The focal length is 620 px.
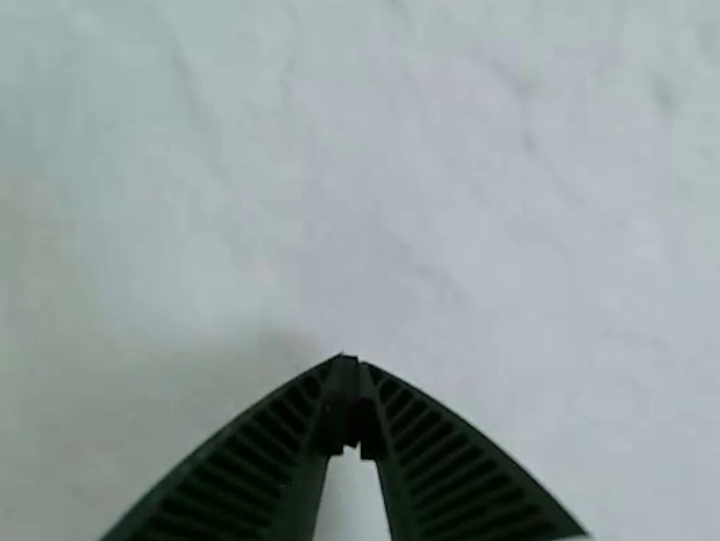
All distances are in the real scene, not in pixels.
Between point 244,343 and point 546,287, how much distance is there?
0.07 metres

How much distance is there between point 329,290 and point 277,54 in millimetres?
60

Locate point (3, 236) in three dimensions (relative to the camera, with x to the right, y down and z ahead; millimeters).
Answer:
(-86, -8, 155)

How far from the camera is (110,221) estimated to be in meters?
0.15

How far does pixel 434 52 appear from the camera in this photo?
15.2 cm

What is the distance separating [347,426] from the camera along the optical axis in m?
0.12

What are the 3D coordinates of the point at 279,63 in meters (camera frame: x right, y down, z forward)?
(-0.020, -0.051, 0.155)

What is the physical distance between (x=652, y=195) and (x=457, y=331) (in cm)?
5.5

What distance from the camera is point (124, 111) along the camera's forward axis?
0.16 meters

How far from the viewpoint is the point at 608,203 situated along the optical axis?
0.14m

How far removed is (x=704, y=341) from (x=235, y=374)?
4.15 inches

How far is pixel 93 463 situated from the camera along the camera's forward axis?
14.3cm

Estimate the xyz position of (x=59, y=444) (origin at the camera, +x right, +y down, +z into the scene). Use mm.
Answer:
(-68, 40, 145)

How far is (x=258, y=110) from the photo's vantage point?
154 millimetres

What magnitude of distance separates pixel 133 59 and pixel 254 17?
32 millimetres

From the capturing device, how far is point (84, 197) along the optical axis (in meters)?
0.15

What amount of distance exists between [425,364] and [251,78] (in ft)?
0.27

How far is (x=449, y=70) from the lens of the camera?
0.15m
